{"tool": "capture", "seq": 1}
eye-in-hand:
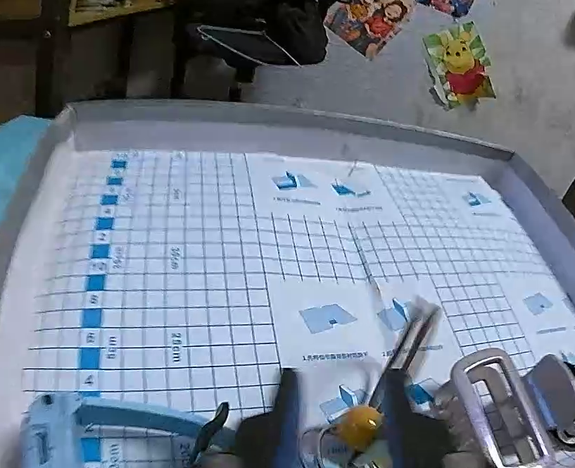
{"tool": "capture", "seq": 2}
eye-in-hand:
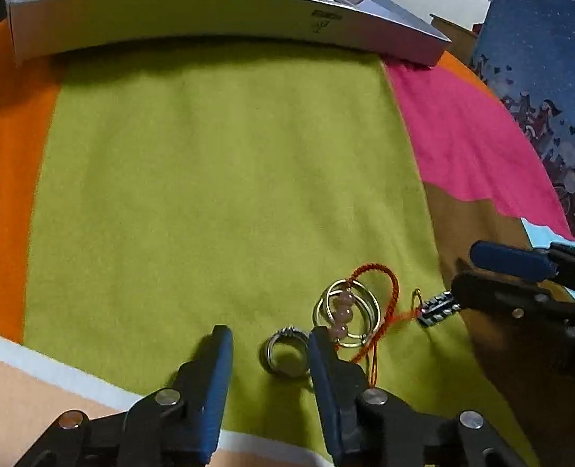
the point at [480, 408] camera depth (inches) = 5.0
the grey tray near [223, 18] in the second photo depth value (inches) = 5.7
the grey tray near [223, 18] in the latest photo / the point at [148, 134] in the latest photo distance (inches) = 3.1
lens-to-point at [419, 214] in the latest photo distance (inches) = 7.4
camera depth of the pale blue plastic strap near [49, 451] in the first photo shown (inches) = 4.0
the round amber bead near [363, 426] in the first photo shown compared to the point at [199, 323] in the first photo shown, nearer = round amber bead near [363, 426] in the first photo shown
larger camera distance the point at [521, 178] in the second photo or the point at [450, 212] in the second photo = point at [521, 178] in the second photo
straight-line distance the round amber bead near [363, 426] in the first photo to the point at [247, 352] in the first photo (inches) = 2.6
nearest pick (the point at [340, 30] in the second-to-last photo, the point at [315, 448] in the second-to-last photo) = point at [315, 448] in the second-to-last photo
